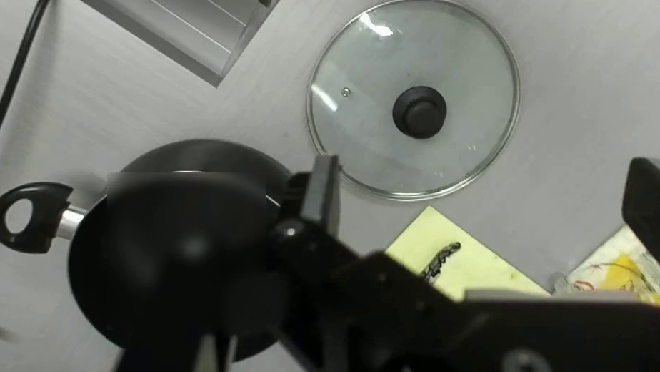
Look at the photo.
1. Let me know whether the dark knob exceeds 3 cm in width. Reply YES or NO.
YES
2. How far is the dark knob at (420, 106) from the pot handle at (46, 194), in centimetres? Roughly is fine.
37 cm
